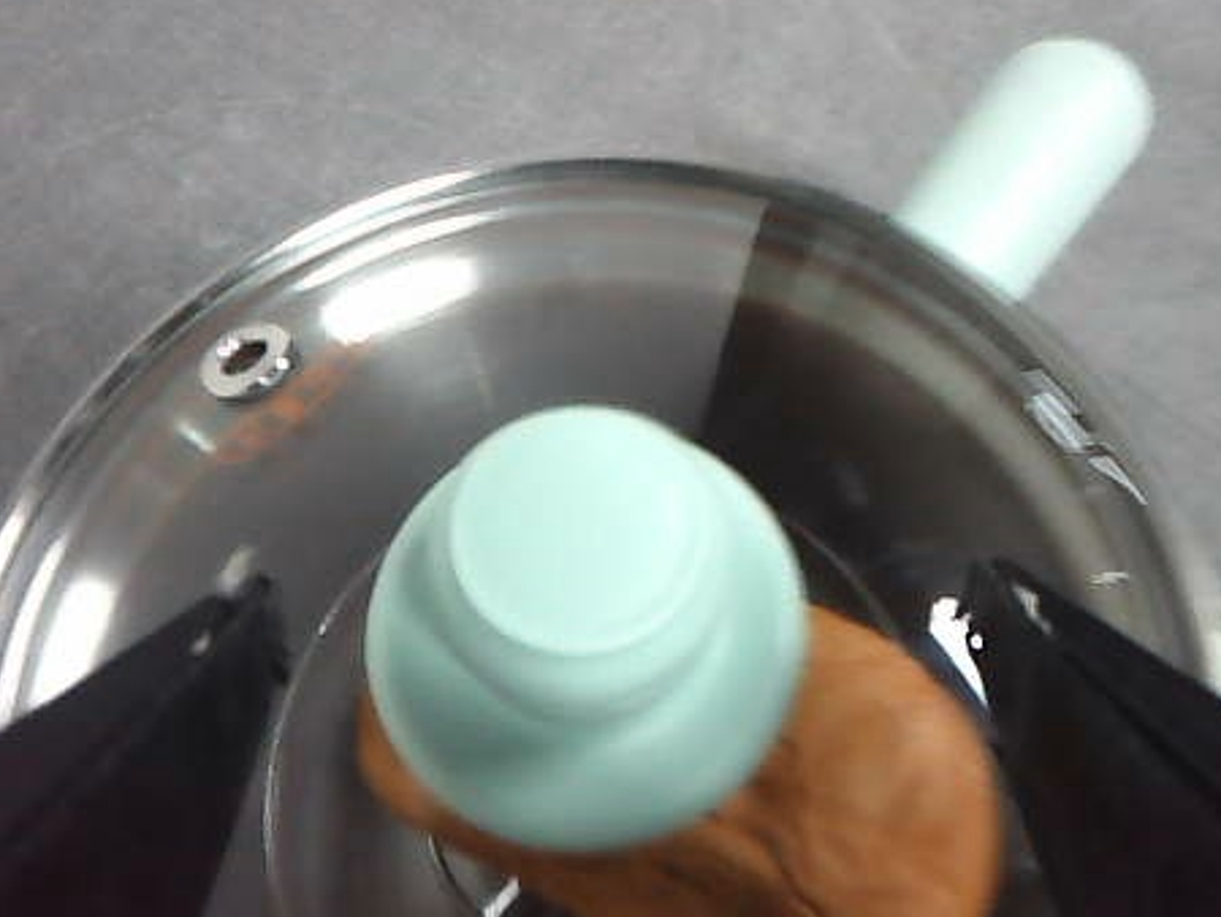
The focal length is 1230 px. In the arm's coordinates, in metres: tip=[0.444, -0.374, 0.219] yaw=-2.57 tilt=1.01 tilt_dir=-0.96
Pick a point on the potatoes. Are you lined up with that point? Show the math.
Potatoes: pixel (826, 826)
Where the gripper would land, going straight down: (638, 606)
Error right in the image ≈ 0.020 m
Error up in the image ≈ -0.012 m
Image right, in the arm's axes = (cos(yaw), sin(yaw)) = (cos(-2.57), sin(-2.57)) = (-0.841, -0.541)
Image up, in the arm's axes = (-sin(yaw), cos(yaw)) = (0.541, -0.841)
Move = error right × image right + error up × image up = 0.020 × (-0.841, -0.541) + (-0.012) × (0.541, -0.841) = (-0.023, -0.001) m
Target = tip + move = (0.444, -0.374) + (-0.023, -0.001) = (0.421, -0.375) m
Distance to move = √((-0.023)² + (-0.001)²) = 0.023 m
Lined up (within 0.02 m)? 0.023 ≥ 0.02, so no
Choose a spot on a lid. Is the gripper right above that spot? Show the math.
Lid: pixel (421, 367)
Where the gripper would land, going straight down: (638, 606)
Error right in the image ≈ -0.034 m
Error up in the image ≈ 0.055 m
Image right, in the arm's axes = (cos(yaw), sin(yaw)) = (cos(-2.57), sin(-2.57)) = (-0.841, -0.541)
Image up, in the arm's axes = (-sin(yaw), cos(yaw)) = (0.541, -0.841)
Move = error right × image right + error up × image up = -0.034 × (-0.841, -0.541) + 0.055 × (0.541, -0.841) = (0.058, -0.028) m
Target = tip + move = (0.444, -0.374) + (0.058, -0.028) = (0.502, -0.402) m
Distance to move = √(0.058² + (-0.028)²) = 0.064 m
Lined up (within 0.02 m)? 0.064 ≥ 0.02, so no
